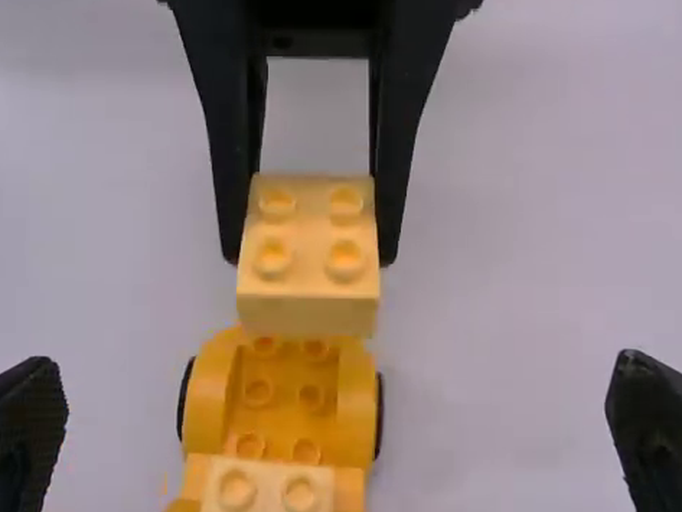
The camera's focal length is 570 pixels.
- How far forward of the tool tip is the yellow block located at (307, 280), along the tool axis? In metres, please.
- 0.035 m
